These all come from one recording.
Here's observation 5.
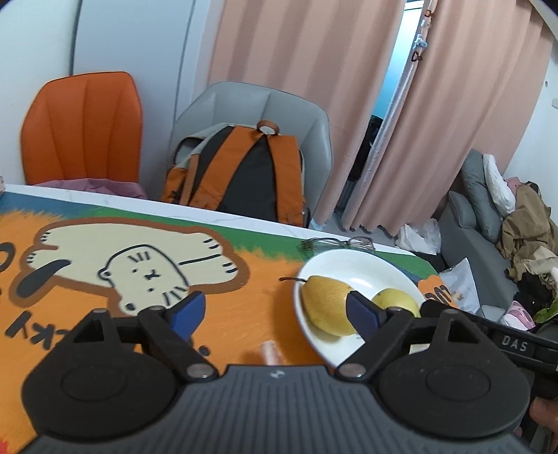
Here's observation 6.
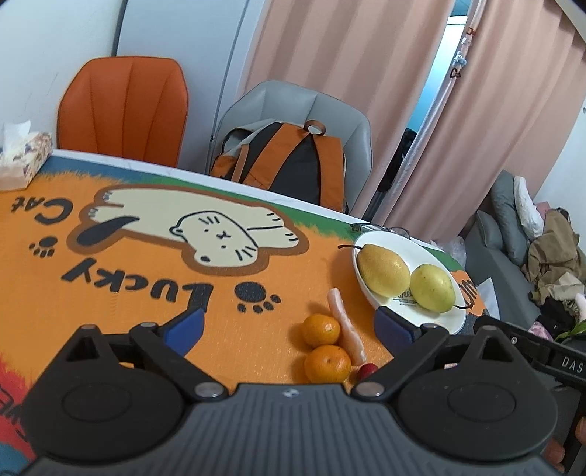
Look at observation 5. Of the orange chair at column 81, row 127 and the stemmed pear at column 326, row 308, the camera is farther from the orange chair.
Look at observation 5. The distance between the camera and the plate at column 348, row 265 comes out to 365 millimetres.
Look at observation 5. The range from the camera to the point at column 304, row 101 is 708 millimetres.
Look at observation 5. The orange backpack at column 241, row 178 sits 620 millimetres from the camera.
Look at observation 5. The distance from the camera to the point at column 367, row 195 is 1680 millimetres.
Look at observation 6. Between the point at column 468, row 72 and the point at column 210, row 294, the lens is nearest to the point at column 210, row 294.
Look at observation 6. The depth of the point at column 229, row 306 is 288 millimetres.
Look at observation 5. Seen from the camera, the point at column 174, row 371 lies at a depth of 61 millimetres.
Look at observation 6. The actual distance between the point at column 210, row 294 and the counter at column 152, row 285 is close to 67 millimetres.
